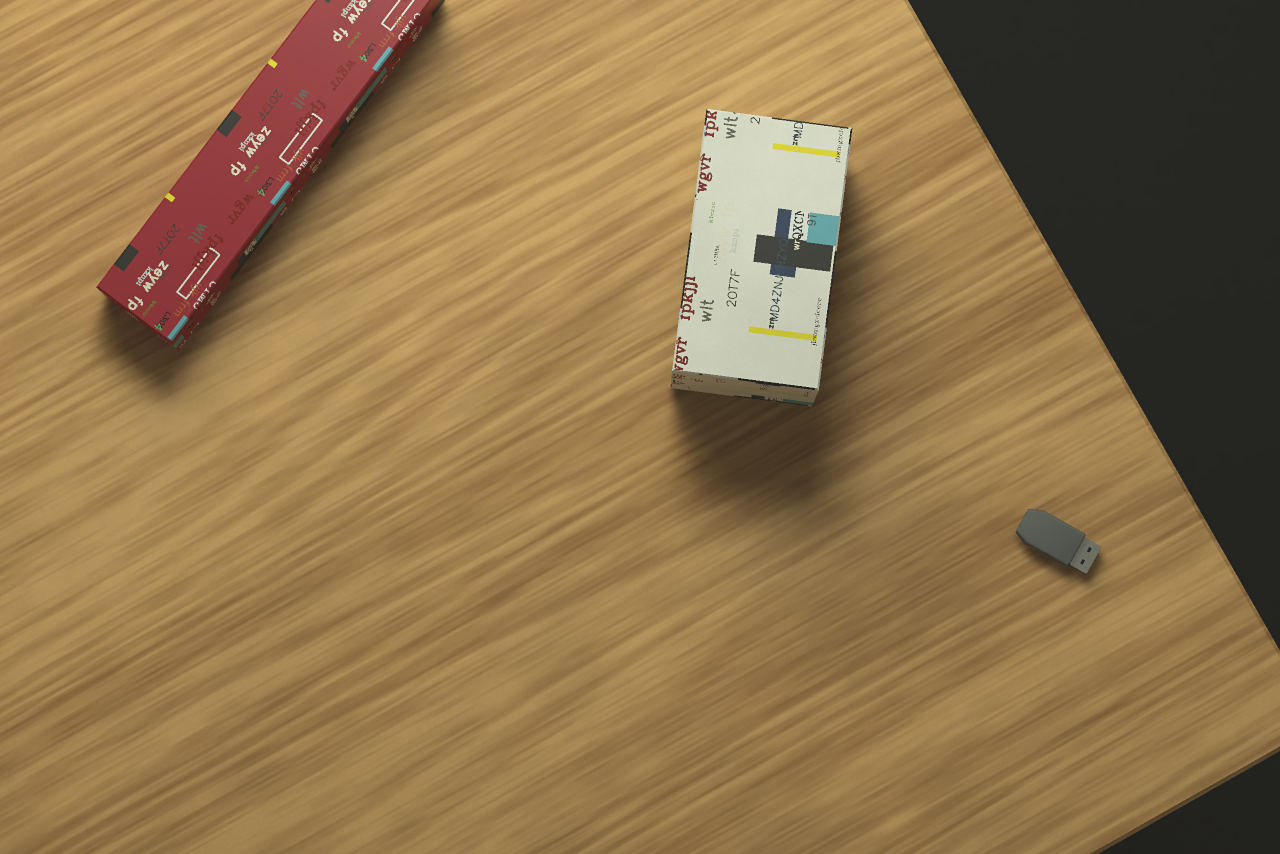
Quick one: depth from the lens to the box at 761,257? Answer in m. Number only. 1.87
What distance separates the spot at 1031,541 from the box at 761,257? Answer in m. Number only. 0.18
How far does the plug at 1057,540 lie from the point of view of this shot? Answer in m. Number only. 1.93
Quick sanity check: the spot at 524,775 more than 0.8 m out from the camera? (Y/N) Y
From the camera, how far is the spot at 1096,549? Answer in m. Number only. 1.93
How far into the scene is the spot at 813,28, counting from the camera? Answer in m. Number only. 1.96
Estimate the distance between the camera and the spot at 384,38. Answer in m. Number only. 1.92
